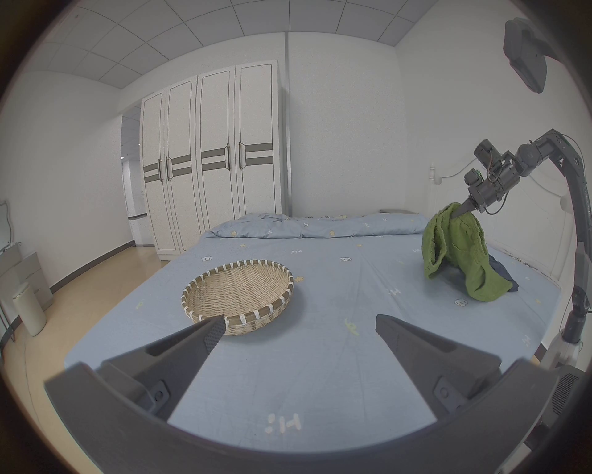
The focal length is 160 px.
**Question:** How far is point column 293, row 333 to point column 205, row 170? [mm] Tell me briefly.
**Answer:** About 1530 millimetres.

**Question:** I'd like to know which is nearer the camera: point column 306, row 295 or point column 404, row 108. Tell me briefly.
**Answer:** It looks like point column 306, row 295 is nearer.

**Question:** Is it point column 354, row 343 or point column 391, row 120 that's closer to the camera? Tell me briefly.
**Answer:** I'd say point column 354, row 343.

